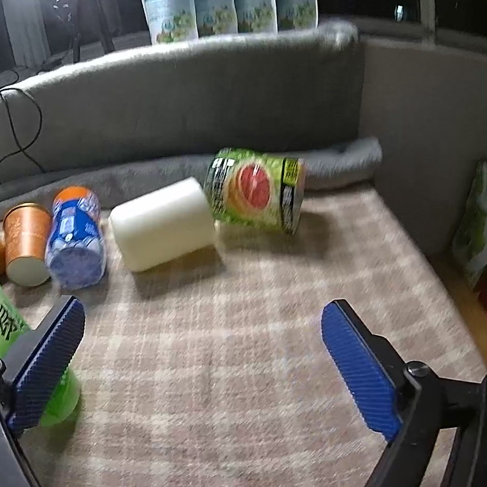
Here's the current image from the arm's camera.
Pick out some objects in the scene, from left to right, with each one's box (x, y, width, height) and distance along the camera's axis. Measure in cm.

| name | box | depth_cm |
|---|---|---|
| orange paper cup | [3, 203, 49, 84] | 33.1 |
| clear plastic bottle | [45, 186, 61, 104] | 29.0 |
| white cylinder | [109, 178, 107, 94] | 30.0 |
| green snack canister | [204, 149, 101, 85] | 31.2 |

